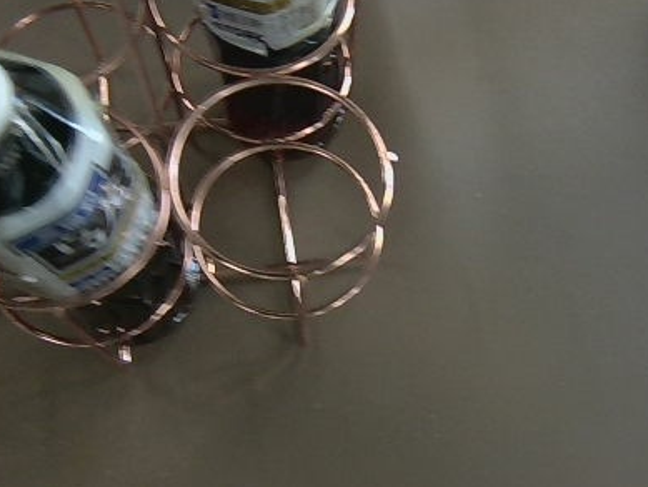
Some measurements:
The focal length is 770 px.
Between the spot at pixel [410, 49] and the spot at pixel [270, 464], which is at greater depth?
spot at pixel [410, 49]
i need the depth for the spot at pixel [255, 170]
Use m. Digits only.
0.432
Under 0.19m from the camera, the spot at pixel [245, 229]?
No
